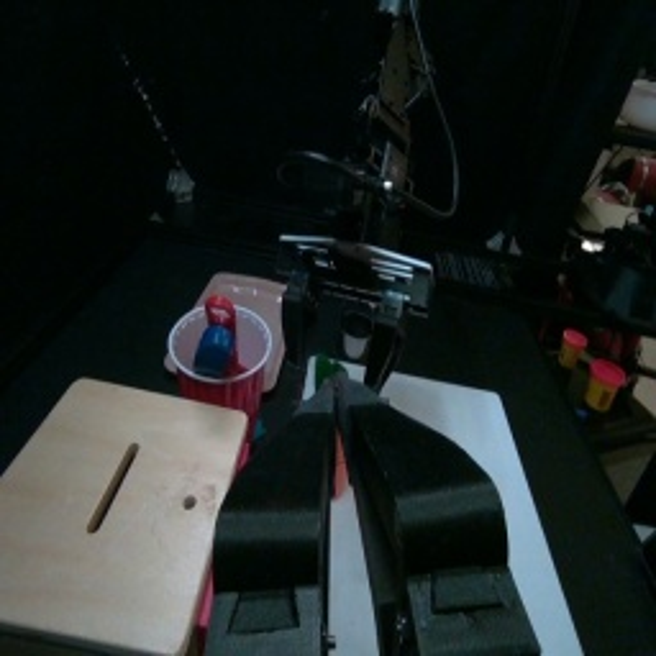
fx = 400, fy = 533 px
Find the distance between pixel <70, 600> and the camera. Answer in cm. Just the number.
19.6
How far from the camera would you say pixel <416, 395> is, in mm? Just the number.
500
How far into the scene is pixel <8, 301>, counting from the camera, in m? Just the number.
0.468
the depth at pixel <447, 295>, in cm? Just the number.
66.5
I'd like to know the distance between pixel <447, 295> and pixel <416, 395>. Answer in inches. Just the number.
8.4
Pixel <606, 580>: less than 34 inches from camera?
Yep
